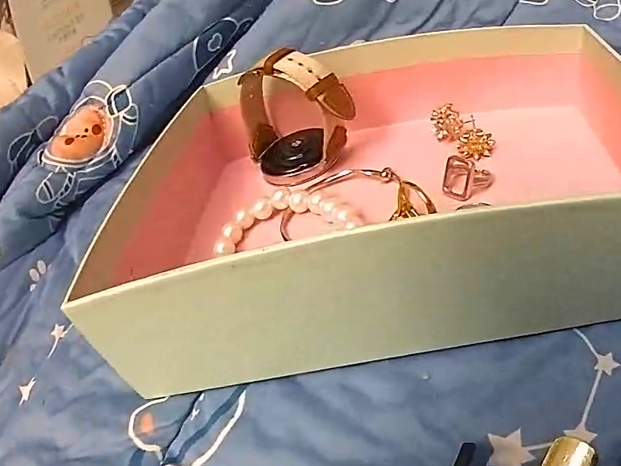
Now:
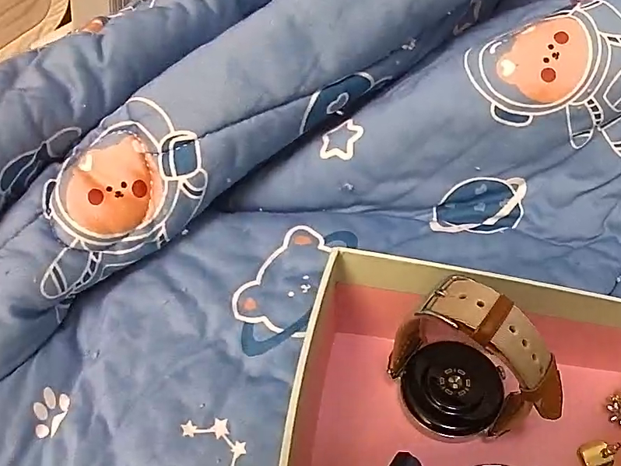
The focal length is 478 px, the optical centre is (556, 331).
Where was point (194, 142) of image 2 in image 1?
[125, 90]
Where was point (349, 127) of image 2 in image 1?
[229, 54]
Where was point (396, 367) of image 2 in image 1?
[257, 153]
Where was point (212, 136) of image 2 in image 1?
[135, 83]
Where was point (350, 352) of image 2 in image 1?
[233, 164]
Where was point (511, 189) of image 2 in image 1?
hidden
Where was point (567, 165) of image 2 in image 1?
[392, 17]
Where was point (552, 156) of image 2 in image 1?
[375, 15]
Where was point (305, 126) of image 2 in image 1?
[197, 62]
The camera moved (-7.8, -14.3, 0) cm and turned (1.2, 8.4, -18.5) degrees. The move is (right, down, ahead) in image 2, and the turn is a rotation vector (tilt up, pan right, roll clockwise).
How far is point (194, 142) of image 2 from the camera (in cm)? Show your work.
In image 1: (125, 90)
Lens distortion: too large to triangulate
Depth: about 13.3 cm
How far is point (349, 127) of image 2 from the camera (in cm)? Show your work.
In image 1: (229, 54)
Lens distortion: too large to triangulate
Depth: about 18.8 cm
